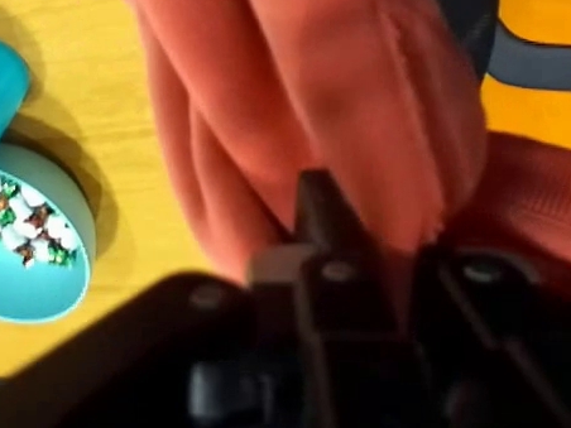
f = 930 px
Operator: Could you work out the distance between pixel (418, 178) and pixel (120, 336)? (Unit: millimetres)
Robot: 64 millimetres
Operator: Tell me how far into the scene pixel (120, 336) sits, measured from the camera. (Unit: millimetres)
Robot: 112 millimetres
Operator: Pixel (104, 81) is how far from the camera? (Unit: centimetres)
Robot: 64.7 centimetres
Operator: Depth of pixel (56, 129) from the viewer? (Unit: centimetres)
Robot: 68.3 centimetres
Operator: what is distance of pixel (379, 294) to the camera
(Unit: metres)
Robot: 0.126 metres
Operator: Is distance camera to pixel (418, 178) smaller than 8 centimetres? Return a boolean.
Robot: False
